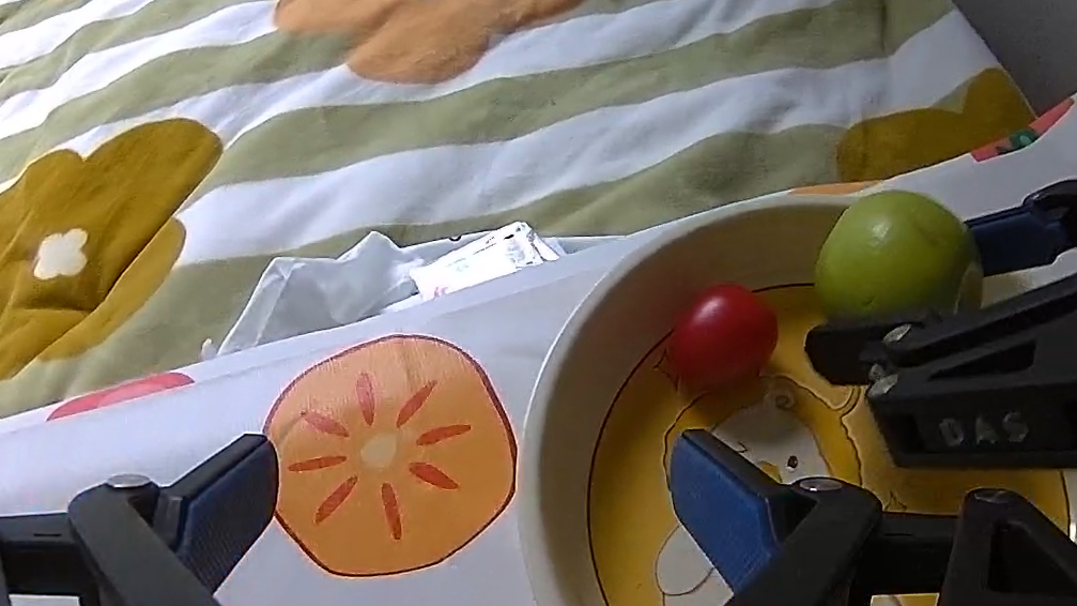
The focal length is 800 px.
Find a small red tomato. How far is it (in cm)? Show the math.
Location: (728, 333)
Edges: (684, 383), (758, 298)
Apparent span = √((758 − 684)² + (383 − 298)²) = 113 px
Actual span ≈ 3.5 cm
Depth = focal length × actual span ÷ apparent span = 800 × 3.5 ÷ 113 = 24.8 cm
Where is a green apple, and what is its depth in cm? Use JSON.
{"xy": [894, 251], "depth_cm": 20.0}
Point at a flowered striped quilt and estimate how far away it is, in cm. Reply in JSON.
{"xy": [568, 14], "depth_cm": 69.2}
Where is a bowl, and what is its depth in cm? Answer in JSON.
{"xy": [621, 584], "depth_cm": 20.6}
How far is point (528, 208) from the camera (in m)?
0.552
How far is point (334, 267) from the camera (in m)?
0.440
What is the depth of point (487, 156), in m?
0.587
